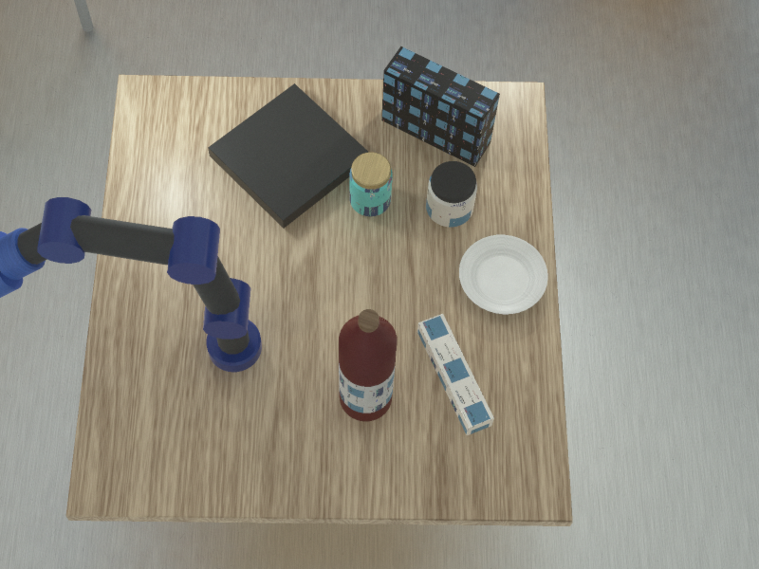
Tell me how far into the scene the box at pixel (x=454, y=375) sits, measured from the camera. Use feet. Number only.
6.7
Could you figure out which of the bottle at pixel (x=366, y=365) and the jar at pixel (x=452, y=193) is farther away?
jar
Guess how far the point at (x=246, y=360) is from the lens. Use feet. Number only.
6.7
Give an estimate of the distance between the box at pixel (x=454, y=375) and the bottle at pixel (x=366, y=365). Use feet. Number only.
0.8
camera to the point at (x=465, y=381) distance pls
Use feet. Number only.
6.7
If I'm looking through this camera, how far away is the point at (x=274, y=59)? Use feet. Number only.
10.4
